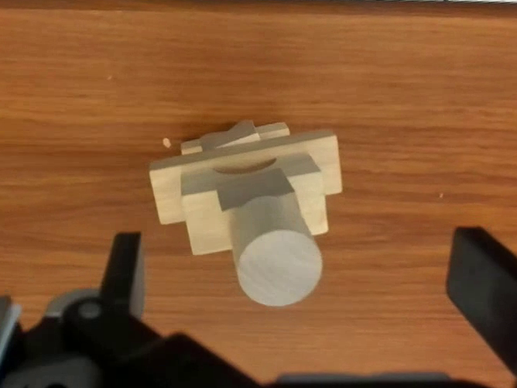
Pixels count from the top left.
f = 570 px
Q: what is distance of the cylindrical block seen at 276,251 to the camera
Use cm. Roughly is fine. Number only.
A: 19
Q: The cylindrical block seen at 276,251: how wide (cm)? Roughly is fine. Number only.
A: 3
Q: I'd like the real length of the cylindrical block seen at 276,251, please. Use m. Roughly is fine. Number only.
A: 0.04
